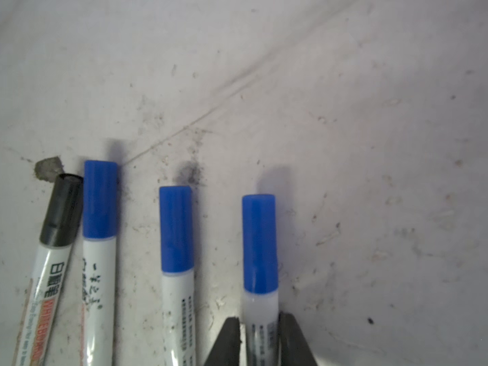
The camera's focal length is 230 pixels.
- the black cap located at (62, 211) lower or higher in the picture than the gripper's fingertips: higher
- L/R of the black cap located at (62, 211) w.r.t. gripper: left
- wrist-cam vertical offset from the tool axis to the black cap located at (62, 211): up: 3.0 centimeters
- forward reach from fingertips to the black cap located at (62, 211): 3.8 centimeters
